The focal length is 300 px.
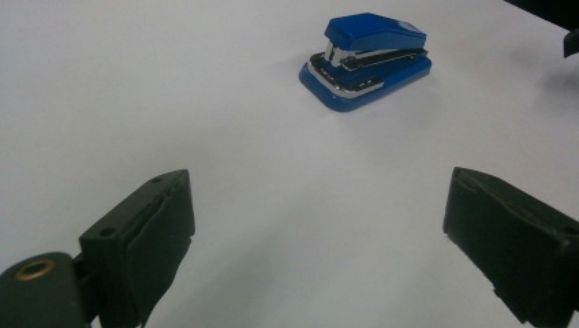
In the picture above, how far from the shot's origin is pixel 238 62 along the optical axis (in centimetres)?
24.6

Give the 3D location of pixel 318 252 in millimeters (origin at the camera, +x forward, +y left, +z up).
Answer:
(156, -15, -46)

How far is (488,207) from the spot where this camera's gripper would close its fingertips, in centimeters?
5.6

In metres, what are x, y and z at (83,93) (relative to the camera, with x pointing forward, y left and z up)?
(0.194, 0.135, 0.047)

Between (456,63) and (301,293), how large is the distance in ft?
0.982

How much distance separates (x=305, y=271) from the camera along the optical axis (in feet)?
0.488

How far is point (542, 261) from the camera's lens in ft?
0.203

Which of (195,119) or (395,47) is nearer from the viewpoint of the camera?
(195,119)

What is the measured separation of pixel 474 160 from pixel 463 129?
3.5cm

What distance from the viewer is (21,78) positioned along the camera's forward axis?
7.55 inches

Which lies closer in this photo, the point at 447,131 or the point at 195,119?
the point at 195,119

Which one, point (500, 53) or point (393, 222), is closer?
point (393, 222)

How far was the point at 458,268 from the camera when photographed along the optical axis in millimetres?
165

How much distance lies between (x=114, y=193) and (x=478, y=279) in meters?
0.203

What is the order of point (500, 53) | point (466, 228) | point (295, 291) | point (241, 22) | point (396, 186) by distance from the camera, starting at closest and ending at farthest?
point (466, 228) → point (295, 291) → point (396, 186) → point (241, 22) → point (500, 53)

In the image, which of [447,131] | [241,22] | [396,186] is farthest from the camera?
[241,22]

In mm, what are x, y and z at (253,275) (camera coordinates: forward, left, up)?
(143, 18, -54)

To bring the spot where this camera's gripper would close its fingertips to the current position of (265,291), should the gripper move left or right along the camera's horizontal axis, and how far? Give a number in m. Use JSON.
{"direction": "left", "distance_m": 0.021}

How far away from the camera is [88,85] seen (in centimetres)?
19.9

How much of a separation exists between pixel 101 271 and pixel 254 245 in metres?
0.095

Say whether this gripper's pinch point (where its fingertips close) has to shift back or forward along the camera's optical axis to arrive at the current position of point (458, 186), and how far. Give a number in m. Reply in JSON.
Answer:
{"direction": "back", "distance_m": 0.028}

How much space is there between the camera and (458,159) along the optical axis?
0.222m

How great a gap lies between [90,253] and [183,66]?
7.80 inches

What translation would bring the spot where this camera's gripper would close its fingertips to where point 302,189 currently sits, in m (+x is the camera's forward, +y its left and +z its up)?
(0.066, 0.002, -0.008)

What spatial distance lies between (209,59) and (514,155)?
259 mm

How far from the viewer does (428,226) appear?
179 mm

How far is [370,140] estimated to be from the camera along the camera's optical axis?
0.713 feet
